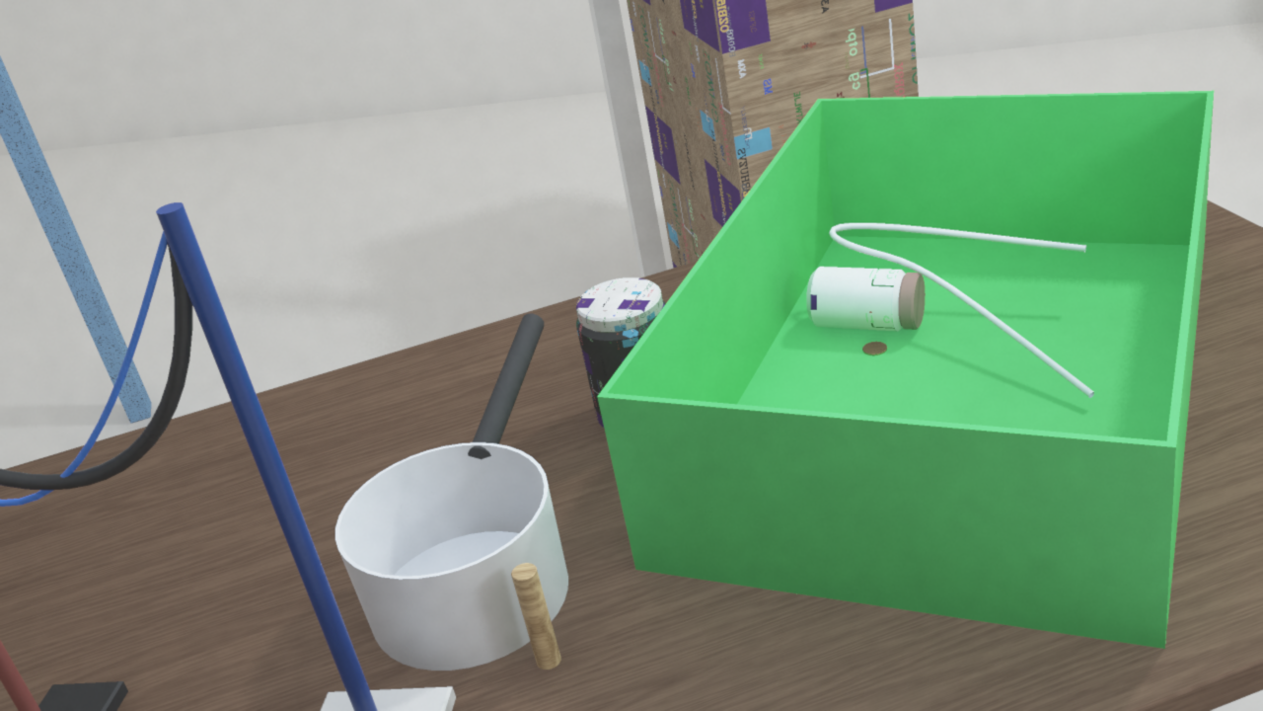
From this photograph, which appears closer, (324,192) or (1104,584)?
(1104,584)

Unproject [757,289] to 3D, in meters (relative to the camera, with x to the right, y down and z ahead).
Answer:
(0.124, -0.065, 1.244)

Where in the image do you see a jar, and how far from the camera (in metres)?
(865,298), 1.249 metres

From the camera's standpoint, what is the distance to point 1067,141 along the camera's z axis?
1.314 m

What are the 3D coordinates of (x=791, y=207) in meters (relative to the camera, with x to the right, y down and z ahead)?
(0.168, -0.155, 1.326)

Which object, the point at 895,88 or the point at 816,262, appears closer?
the point at 816,262

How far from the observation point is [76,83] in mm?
4690

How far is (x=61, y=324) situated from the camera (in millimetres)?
3443

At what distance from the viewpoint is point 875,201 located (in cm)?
143.7

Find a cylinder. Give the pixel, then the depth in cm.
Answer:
[536,615], 92.6 cm

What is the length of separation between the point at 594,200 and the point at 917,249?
2.182m

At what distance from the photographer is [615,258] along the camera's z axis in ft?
10.497

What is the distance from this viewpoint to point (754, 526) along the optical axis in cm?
95.7

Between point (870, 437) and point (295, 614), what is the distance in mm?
511

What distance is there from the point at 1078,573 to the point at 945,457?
122 mm

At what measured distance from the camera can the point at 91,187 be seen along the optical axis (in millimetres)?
4403

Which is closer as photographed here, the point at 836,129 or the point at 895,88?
the point at 836,129

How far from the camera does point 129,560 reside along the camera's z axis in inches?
46.08

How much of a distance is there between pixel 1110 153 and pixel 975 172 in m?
0.139
